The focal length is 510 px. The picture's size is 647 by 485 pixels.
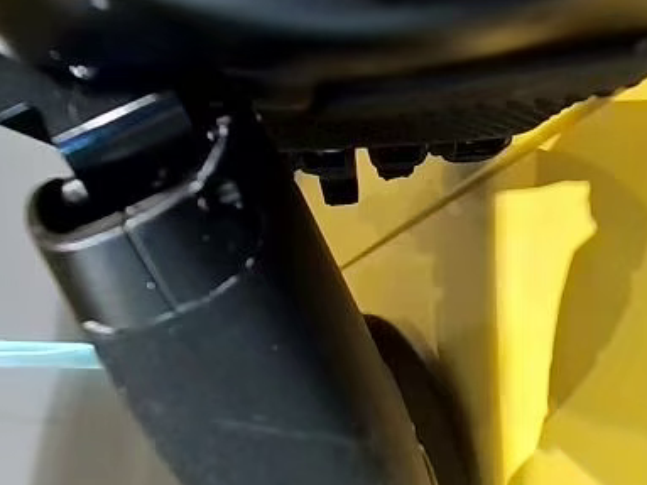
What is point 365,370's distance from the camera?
0.232 feet

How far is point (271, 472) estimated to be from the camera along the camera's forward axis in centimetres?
6.8

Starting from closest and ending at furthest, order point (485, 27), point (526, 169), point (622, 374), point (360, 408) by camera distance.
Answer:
1. point (485, 27)
2. point (360, 408)
3. point (622, 374)
4. point (526, 169)

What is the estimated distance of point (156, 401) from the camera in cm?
6.3

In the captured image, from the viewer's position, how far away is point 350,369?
0.225 feet

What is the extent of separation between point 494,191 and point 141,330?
139 millimetres

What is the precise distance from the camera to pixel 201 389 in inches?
2.44

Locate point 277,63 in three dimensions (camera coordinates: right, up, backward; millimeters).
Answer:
(-5, 18, -52)

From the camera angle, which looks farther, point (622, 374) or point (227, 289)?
point (622, 374)

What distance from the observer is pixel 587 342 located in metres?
0.132

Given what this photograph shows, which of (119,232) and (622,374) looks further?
(622,374)

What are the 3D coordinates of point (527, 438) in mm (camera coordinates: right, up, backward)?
(61, -58, -146)

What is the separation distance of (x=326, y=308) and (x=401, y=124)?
0.025m

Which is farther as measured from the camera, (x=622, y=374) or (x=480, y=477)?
(x=480, y=477)

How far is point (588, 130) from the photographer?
13.9 centimetres

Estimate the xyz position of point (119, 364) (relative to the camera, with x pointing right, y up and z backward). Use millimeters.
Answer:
(-24, -15, -61)

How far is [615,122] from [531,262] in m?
0.044

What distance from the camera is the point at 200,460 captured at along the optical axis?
6.6cm

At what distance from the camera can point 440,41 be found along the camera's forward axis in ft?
0.162

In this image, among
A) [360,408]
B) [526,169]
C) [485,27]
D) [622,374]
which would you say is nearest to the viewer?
[485,27]

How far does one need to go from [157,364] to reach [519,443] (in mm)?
127

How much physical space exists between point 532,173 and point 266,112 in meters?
0.117

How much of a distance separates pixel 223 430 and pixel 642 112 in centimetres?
12.5
